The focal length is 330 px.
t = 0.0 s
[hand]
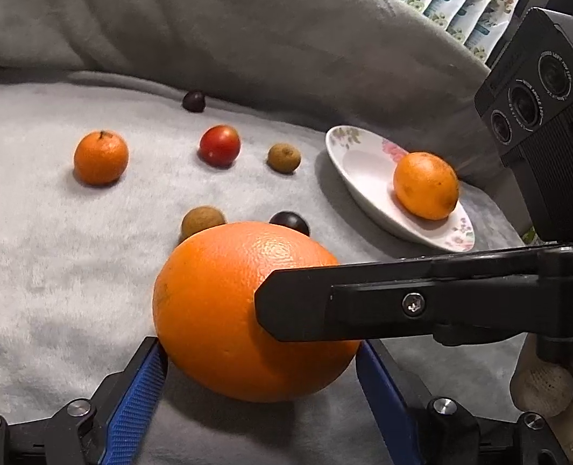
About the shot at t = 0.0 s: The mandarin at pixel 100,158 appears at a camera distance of 0.176 m.
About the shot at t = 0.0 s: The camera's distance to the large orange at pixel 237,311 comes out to 0.091 m.
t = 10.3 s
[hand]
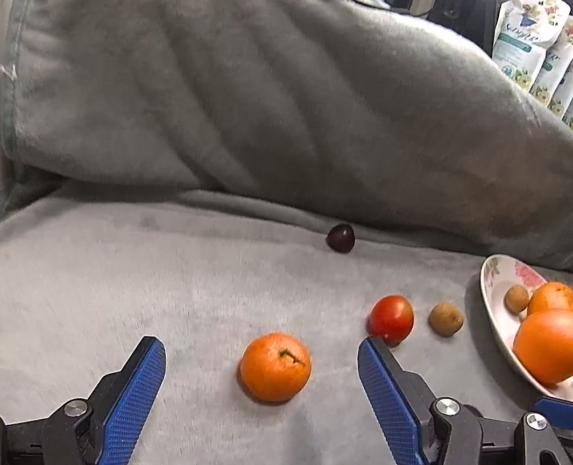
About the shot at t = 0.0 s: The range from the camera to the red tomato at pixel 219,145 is 0.241 m.
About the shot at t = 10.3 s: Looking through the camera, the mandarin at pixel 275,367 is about 0.153 m away.
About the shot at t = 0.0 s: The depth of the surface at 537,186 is 0.116 m.
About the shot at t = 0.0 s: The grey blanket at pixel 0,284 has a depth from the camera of 0.113 m.
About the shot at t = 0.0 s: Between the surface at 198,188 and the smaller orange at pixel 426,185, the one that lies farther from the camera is the smaller orange at pixel 426,185.
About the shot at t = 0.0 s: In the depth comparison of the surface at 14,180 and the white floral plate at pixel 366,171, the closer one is the surface at 14,180.
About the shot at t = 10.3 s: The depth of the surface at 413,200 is 0.284 m.
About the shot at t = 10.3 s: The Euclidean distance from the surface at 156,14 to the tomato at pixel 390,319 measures 0.261 m.
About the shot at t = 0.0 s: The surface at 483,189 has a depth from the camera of 0.549 m.
